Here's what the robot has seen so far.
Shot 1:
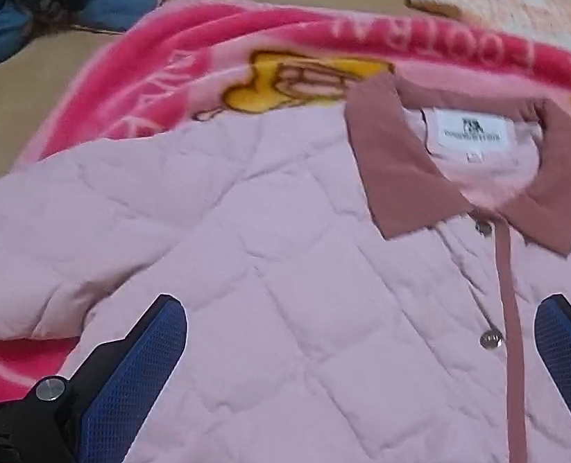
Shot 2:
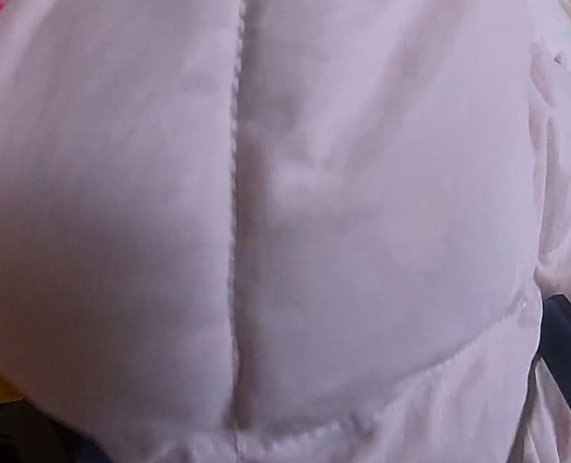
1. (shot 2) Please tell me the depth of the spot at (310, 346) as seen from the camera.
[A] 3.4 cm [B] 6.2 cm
[B] 6.2 cm
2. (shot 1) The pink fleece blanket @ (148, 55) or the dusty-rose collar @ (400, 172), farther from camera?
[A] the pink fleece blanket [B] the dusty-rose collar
[A] the pink fleece blanket
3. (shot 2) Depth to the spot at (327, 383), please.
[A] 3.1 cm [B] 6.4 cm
[B] 6.4 cm
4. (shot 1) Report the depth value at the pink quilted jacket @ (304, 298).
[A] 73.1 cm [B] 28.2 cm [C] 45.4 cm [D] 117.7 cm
[B] 28.2 cm
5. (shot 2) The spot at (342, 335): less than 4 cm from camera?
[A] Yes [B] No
[B] No
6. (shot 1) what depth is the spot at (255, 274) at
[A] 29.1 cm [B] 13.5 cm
[A] 29.1 cm
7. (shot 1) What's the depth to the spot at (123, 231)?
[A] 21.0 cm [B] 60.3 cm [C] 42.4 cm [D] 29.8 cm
[D] 29.8 cm
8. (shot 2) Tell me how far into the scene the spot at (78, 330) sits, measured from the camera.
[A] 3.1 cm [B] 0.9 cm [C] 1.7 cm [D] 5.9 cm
[D] 5.9 cm
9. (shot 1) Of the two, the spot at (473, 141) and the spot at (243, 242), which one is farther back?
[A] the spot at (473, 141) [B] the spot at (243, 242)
[A] the spot at (473, 141)
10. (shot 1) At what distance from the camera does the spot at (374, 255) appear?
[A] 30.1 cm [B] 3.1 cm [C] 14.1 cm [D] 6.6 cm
[A] 30.1 cm
